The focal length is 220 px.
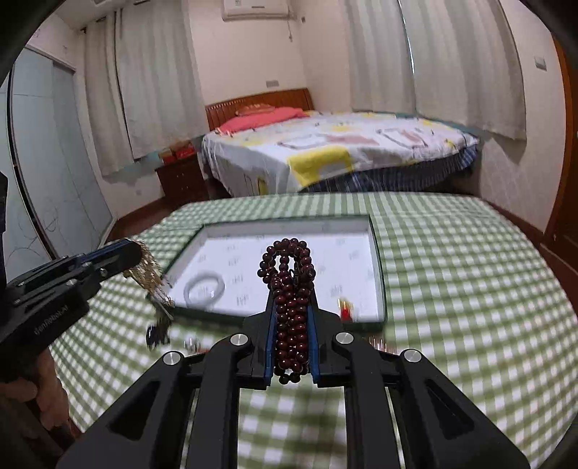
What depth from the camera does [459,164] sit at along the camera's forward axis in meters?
1.006

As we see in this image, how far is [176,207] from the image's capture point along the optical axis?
2.097m

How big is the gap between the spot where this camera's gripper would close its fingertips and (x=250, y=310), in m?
0.169

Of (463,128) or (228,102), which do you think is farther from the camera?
(228,102)

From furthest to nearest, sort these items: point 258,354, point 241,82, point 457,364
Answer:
point 241,82, point 457,364, point 258,354

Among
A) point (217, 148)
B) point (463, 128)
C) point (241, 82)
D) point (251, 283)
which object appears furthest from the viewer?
point (241, 82)

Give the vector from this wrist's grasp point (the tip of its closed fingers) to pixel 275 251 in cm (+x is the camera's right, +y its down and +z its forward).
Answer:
(-1.1, -3.1, 0.1)

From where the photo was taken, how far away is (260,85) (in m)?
2.242

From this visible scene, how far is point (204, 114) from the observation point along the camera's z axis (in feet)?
6.577

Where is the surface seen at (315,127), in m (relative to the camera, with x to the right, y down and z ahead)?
(0.138, -0.665, 1.170)

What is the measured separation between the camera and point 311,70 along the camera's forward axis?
2.216m

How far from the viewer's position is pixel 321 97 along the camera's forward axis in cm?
235.0

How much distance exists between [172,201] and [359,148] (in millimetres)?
2039

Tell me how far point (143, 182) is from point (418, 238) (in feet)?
8.872

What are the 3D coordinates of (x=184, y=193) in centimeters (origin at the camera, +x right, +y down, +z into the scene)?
(-112.8, -50.2, 209.5)

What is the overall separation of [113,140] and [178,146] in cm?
80.3

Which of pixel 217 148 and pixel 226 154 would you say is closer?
pixel 226 154

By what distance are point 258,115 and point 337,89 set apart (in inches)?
38.35

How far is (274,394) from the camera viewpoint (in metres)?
0.183

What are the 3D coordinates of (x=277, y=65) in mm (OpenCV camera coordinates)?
(-183, -2270, 2185)

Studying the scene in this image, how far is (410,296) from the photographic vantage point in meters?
0.252

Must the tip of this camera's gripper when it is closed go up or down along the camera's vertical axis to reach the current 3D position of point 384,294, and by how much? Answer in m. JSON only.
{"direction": "down", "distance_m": 0.021}

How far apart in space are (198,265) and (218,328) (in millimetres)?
155

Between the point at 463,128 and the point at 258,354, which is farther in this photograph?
the point at 463,128

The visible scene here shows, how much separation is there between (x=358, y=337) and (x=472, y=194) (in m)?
1.839

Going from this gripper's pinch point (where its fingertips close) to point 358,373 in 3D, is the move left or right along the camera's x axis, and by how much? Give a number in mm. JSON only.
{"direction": "right", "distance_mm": 20}

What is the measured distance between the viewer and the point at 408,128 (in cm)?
101.4
